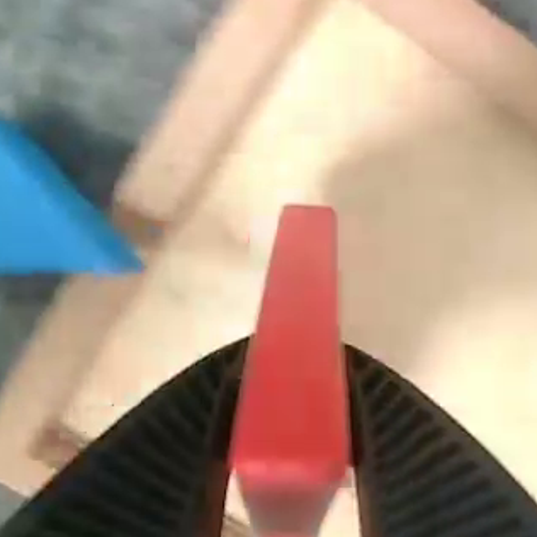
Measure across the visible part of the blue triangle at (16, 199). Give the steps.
Real size ≈ 2.5 cm
Endpoints: (16, 123), (16, 274)
Size in pixels = 274 - 123 = 151 px
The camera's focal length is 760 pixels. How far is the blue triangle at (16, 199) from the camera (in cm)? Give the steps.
Distance = focal length · real size / size in pixels = 760 · 2.5 / 151 = 12.6 cm
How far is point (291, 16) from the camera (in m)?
0.113
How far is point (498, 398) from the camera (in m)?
0.145
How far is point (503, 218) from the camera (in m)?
0.131
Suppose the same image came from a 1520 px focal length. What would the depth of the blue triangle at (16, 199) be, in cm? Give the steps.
Distance = focal length · real size / size in pixels = 1520 · 2.5 / 151 = 25.2 cm
